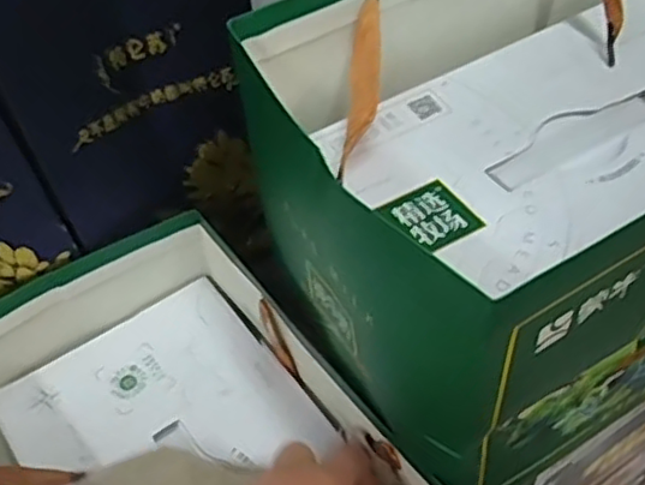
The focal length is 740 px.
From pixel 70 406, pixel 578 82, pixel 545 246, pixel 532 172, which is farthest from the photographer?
pixel 70 406

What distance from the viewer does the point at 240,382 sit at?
18.28 inches

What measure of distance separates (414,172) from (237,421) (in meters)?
0.194

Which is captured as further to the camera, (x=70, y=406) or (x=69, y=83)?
(x=70, y=406)

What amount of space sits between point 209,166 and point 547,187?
0.221 metres

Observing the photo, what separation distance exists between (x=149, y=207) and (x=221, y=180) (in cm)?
5.2

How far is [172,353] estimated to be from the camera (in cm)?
48.3

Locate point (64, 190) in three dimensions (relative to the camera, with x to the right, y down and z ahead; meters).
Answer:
(-0.143, -0.027, 0.424)

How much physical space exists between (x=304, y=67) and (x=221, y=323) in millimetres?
190

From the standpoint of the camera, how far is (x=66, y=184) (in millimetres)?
423

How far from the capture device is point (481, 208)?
0.345 m

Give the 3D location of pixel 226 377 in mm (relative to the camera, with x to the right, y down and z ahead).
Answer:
(-61, 87, 467)

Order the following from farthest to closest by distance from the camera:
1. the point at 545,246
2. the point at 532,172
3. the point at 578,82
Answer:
the point at 578,82
the point at 532,172
the point at 545,246

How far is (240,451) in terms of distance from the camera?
436mm

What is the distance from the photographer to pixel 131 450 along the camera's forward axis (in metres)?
0.441

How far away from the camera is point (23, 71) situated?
0.374 m

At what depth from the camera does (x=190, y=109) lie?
0.449 m

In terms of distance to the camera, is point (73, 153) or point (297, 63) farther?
point (73, 153)

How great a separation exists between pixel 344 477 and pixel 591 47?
0.272 m

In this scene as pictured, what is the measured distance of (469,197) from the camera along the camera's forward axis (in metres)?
0.350

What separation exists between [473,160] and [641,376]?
148mm

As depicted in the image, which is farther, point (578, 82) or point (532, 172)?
point (578, 82)

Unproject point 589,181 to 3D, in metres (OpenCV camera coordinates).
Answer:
(0.127, -0.028, 0.352)
